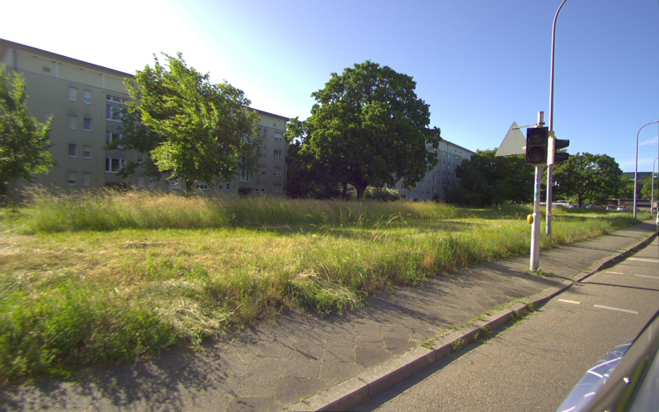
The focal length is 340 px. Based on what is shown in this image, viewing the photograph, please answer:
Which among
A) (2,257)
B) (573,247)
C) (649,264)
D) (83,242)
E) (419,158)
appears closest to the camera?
(2,257)

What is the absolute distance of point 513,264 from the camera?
7.70 m

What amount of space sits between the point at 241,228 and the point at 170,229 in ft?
7.16

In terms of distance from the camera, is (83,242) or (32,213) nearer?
(83,242)

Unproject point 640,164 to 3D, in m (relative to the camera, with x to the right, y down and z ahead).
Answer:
(28.17, -3.19, 30.41)

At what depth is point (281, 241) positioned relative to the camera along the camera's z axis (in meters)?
8.10

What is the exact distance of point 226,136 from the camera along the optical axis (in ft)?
93.5

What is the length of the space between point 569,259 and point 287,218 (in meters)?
9.54

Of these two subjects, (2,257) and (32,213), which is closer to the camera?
(2,257)

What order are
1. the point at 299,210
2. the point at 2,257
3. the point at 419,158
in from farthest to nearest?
the point at 419,158 > the point at 299,210 > the point at 2,257

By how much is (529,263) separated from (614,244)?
6.82 metres

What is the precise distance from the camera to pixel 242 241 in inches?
314

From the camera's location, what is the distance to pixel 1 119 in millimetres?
16862

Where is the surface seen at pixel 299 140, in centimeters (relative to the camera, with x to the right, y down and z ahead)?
(-301, -686, 3922)

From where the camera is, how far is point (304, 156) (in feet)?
110

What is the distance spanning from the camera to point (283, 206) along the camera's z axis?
47.9 ft

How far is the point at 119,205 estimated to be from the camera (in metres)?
10.1

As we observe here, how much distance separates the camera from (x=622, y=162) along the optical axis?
79755 mm

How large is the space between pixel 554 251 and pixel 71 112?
40380 millimetres

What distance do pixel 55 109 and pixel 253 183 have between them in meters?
24.4

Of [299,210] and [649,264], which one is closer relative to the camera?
[649,264]

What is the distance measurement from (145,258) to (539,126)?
7.99m

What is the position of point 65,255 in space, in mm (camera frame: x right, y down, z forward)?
(-4260, 843, 5578)
